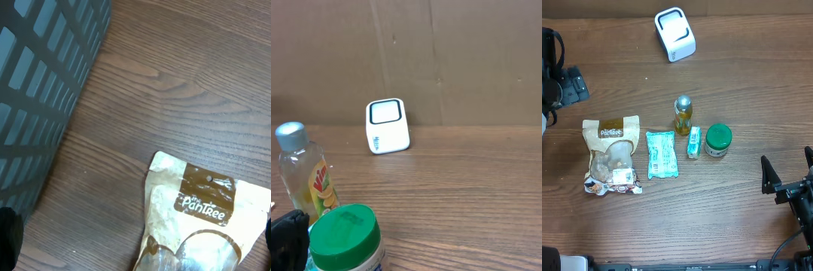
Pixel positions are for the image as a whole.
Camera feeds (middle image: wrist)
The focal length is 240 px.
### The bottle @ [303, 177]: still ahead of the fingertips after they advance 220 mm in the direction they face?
no

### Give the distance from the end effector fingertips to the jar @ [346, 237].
170 mm in a straight line.

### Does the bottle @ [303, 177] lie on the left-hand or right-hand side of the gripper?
Should be left.

